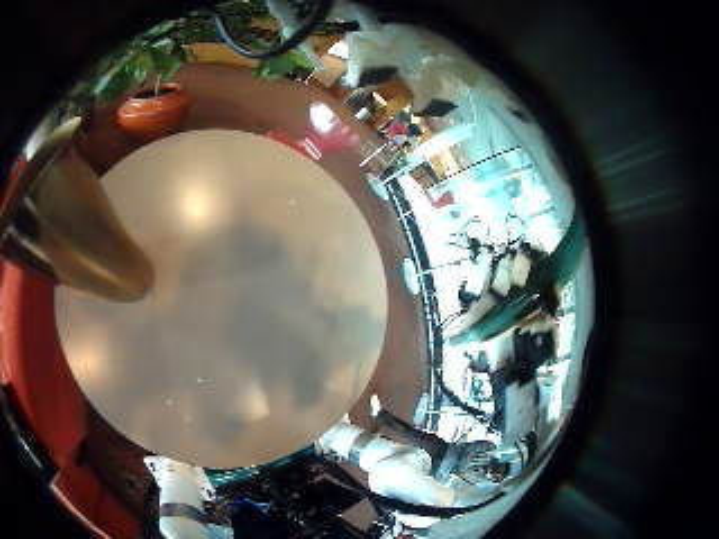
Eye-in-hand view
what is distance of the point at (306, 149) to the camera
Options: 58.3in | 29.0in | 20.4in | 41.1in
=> 41.1in
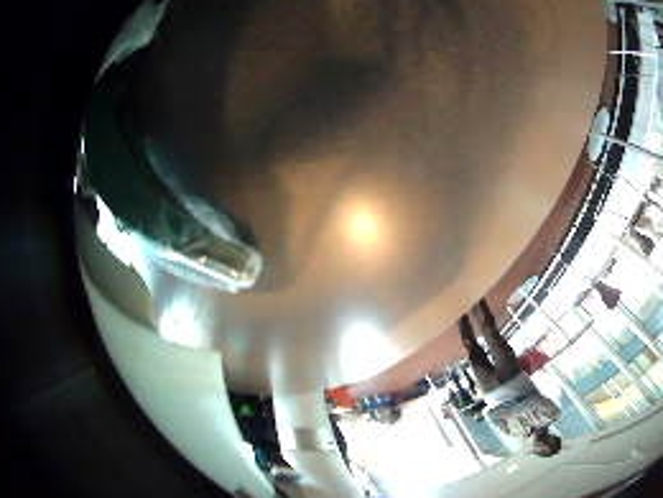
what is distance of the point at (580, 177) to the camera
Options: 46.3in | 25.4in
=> 25.4in
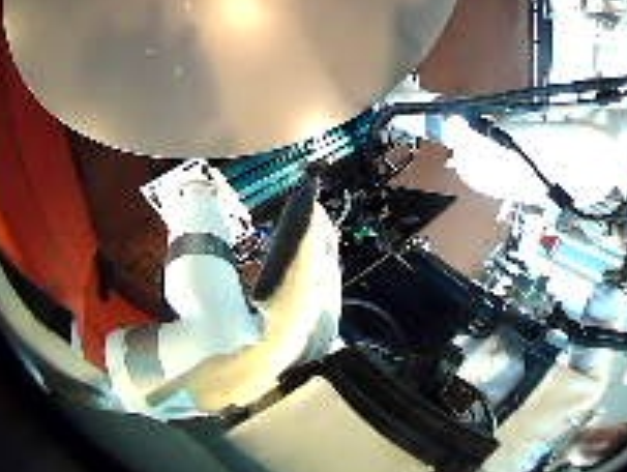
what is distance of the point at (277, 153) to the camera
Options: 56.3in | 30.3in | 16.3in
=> 16.3in
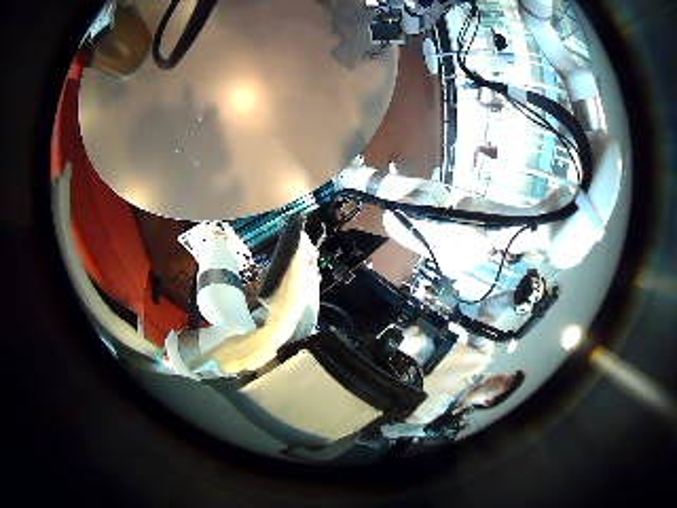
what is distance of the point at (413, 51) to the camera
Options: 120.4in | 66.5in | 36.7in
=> 66.5in
